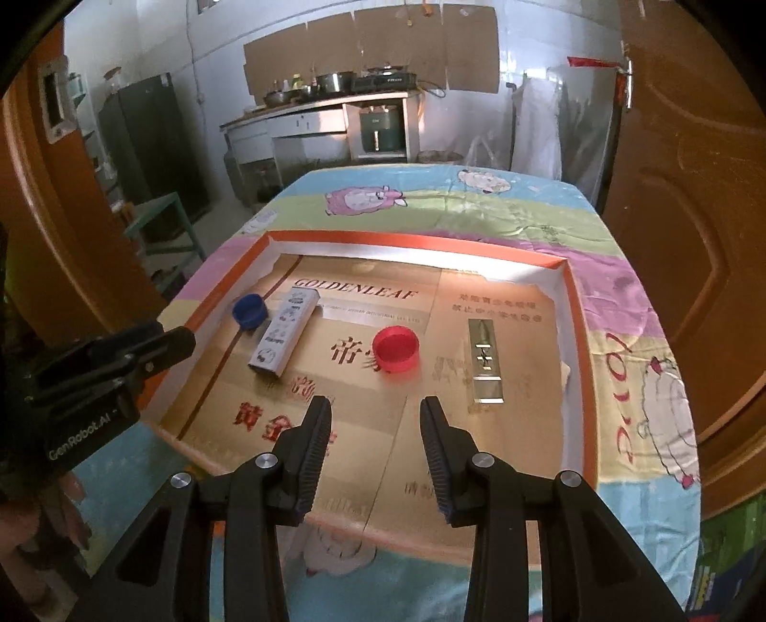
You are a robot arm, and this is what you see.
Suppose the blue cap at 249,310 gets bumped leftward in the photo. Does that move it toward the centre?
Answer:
no
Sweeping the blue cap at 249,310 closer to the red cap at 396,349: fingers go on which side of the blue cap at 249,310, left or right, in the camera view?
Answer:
left
